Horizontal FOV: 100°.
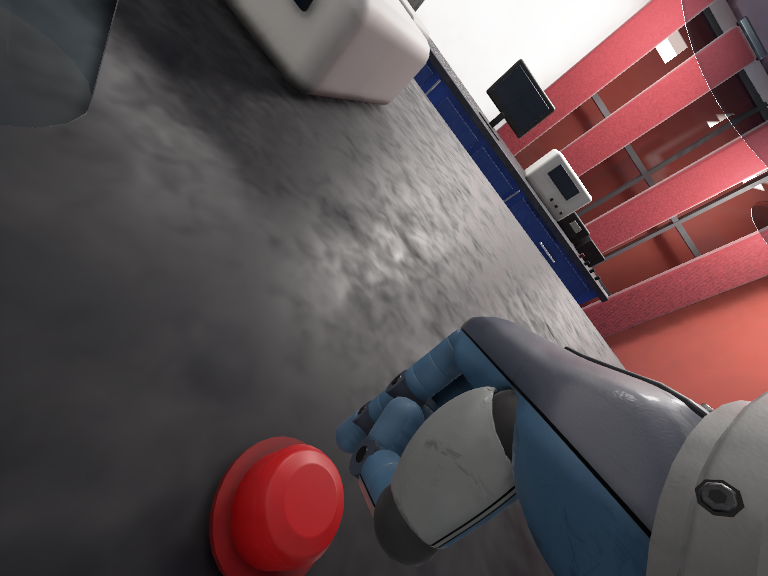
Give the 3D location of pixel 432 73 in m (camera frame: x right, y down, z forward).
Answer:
(0.413, -1.827, 2.727)

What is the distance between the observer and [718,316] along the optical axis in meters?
4.14

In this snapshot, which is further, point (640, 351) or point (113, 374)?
point (640, 351)

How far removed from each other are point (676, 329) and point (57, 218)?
19.658 ft

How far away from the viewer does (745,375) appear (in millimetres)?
3380

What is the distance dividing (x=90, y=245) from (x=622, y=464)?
0.770ft

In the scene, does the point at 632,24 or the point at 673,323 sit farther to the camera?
the point at 673,323

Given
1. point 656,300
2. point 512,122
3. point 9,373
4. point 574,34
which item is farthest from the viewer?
point 656,300

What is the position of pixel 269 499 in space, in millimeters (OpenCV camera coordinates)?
(-51, 94, 143)

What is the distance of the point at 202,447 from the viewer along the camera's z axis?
162 mm

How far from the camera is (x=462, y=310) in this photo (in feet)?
1.58

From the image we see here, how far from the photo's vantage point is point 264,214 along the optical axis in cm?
27.9

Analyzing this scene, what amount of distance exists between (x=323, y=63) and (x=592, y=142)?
4476 mm

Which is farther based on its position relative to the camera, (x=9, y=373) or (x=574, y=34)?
(x=574, y=34)

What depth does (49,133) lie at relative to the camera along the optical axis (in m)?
0.18

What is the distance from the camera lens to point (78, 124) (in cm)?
20.0

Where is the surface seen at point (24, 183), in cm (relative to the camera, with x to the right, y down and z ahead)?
(-18.4, -5.4, 16.4)

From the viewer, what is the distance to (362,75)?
0.49 metres

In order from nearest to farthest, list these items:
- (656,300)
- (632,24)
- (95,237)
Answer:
(95,237) < (632,24) < (656,300)

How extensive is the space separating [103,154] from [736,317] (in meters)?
5.91

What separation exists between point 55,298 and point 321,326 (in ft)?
0.51

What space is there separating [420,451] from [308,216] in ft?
0.93

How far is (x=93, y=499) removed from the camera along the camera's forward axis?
128 millimetres
